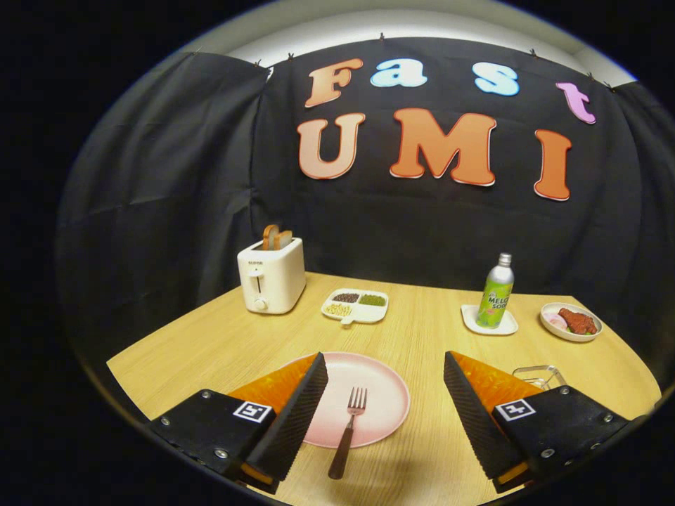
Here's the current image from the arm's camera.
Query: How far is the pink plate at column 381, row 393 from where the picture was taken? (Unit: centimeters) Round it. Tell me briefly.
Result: Maybe 27 centimeters.
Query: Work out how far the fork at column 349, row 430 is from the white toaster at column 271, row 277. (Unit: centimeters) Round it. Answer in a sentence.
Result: That's roughly 39 centimeters.
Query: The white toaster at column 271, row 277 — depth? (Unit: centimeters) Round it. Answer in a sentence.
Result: It's about 51 centimeters away.
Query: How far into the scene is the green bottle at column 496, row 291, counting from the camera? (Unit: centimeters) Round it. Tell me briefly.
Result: Roughly 40 centimeters.
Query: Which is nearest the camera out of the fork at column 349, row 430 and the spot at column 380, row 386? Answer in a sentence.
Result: The fork at column 349, row 430 is closer.
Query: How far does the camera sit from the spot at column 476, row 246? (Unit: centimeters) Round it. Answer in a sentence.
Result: It's about 69 centimeters away.
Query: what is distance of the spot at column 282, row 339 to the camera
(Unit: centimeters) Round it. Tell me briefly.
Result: 44 centimeters, roughly.
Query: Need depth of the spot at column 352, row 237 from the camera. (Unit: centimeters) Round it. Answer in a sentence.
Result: I'd say 89 centimeters.
